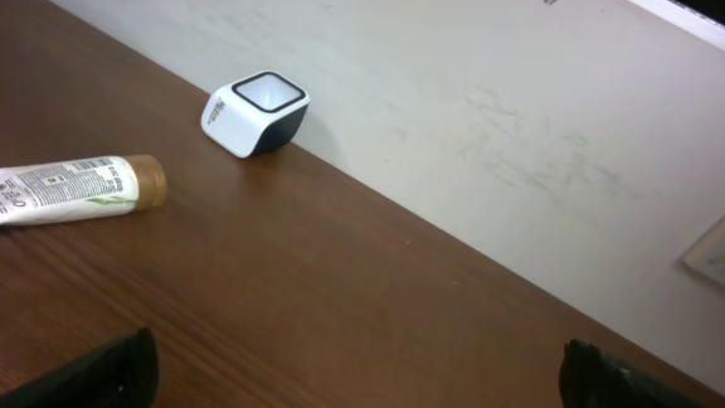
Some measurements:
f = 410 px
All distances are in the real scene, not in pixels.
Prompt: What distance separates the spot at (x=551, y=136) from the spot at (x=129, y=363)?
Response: 57.8 cm

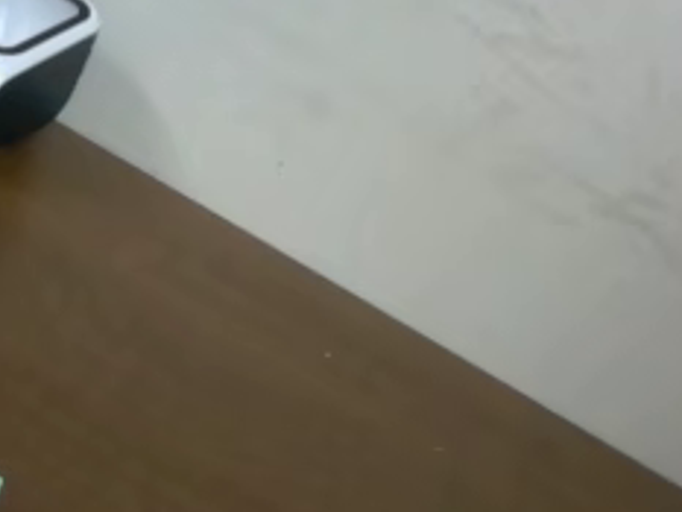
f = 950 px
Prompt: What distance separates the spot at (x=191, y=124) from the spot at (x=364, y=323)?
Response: 17.3 cm

